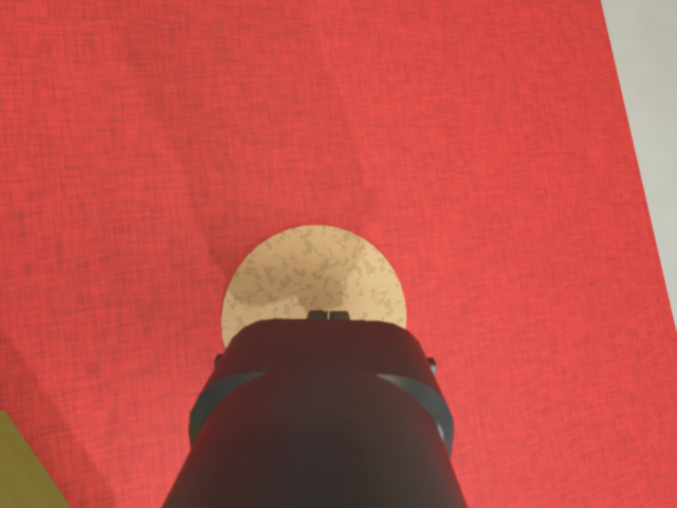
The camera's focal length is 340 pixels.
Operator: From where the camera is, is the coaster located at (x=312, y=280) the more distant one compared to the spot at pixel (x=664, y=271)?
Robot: no
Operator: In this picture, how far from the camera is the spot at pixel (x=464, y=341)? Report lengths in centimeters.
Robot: 21.0 centimeters
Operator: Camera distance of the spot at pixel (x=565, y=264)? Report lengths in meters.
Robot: 0.235 meters
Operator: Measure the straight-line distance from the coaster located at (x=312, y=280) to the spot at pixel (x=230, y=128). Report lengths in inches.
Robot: 3.7 inches
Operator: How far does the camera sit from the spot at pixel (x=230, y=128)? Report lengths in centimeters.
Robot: 18.9 centimeters
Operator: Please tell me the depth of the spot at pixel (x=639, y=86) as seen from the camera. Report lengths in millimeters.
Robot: 275 millimeters
